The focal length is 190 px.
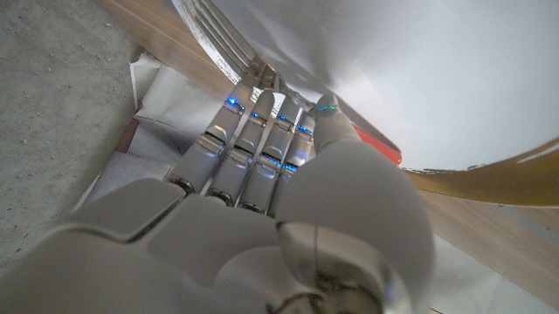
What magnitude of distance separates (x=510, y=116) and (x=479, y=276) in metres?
0.543

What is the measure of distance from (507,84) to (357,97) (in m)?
0.074

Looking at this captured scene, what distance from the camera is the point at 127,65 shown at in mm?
427

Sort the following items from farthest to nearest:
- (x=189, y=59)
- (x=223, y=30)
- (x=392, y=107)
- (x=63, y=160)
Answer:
1. (x=63, y=160)
2. (x=189, y=59)
3. (x=223, y=30)
4. (x=392, y=107)

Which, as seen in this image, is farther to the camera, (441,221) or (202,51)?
(441,221)

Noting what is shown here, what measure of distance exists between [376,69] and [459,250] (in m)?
0.528

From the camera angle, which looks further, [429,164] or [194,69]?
[194,69]

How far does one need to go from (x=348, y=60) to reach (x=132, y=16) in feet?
1.109

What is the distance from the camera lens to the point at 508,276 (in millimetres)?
397

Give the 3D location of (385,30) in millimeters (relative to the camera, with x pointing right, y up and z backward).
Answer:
(47, 55, -88)

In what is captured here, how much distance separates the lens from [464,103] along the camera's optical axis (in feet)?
0.316

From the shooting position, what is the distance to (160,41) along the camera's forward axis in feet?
1.035

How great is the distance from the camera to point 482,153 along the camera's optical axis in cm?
11.7

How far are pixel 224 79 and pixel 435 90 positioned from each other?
27.6cm

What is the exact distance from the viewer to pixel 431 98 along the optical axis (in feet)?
0.345

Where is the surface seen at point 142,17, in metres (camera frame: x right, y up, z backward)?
(-0.187, 0.182, -0.262)

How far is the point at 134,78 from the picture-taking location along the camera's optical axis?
449mm

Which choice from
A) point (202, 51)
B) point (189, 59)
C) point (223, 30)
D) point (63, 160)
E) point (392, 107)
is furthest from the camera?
point (63, 160)

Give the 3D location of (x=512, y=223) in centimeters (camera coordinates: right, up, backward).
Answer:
(22.3, -5.4, -18.7)

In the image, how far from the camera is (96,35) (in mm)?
349

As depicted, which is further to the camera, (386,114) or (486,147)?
(386,114)

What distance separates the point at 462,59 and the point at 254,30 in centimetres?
12.4

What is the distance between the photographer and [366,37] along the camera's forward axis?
0.096 meters
